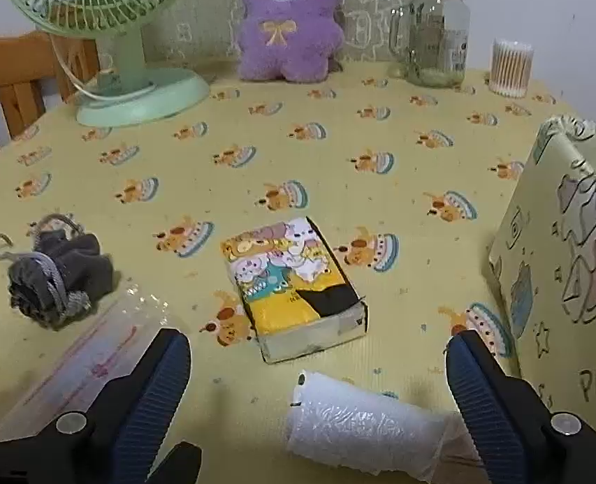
Prompt: In this image, is point 152,75 over 1100 millimetres away from the camera?
Response: no

Prompt: In this image, is point 151,100 over 700 millimetres away from the camera?
Response: no

Prompt: In this image, is point 345,121 over 200 millimetres away from the camera?
Response: yes

